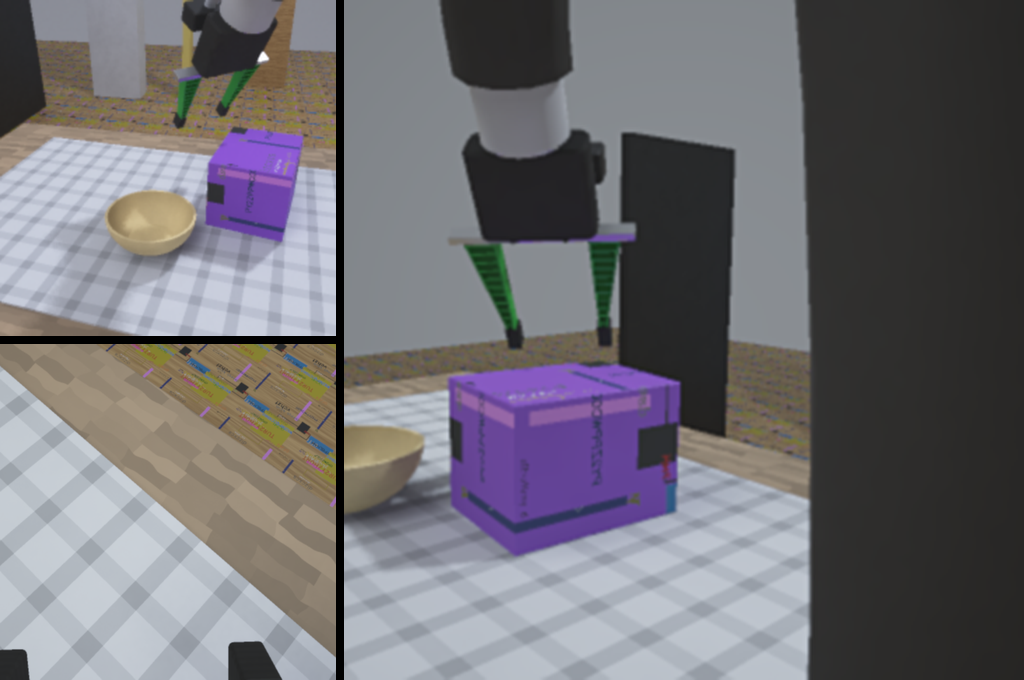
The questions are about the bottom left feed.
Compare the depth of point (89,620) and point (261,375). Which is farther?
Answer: Point (261,375).
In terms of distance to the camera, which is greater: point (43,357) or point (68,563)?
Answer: Point (43,357).
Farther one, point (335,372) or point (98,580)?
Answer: Point (335,372).
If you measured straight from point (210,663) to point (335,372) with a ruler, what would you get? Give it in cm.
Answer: ~125.2 cm.
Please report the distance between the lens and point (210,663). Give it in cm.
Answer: ~19.5 cm.
